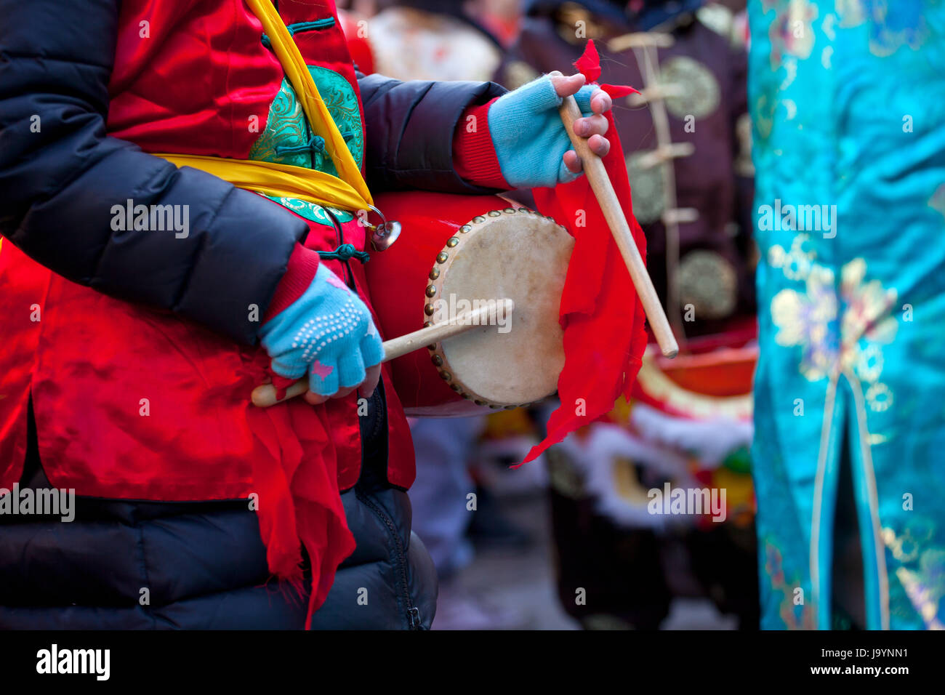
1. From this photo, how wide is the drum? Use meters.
0.19 meters
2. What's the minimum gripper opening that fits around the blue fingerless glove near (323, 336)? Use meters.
0.09 meters
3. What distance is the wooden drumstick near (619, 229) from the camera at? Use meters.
1.41 meters
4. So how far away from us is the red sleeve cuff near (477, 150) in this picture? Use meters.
1.47 meters
